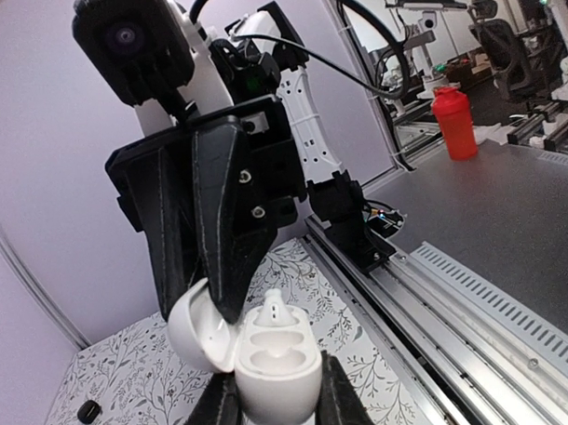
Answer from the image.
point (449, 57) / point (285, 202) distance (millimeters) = 4725
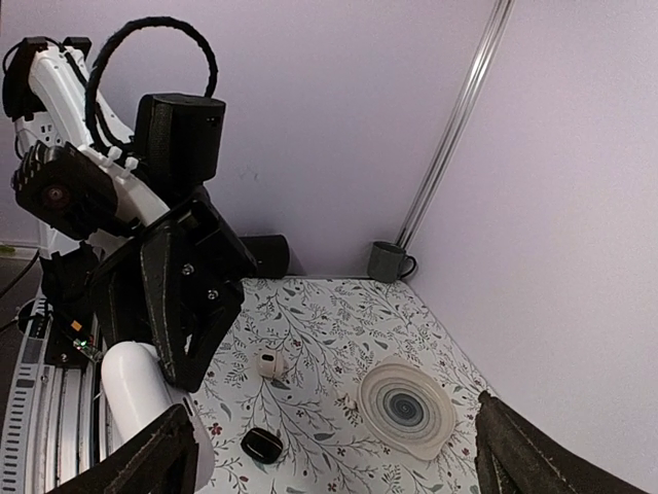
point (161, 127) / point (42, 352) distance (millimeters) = 443
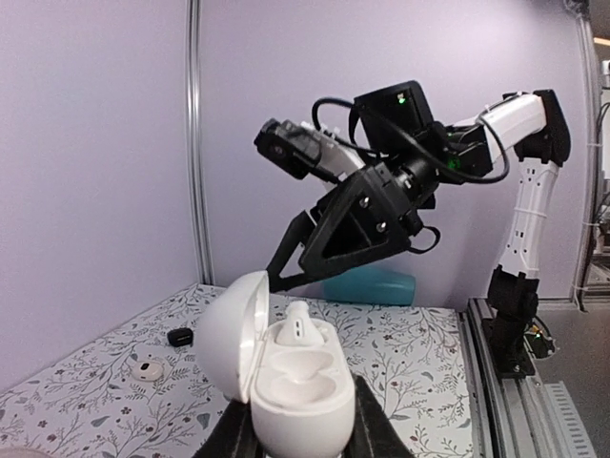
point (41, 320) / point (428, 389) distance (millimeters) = 679
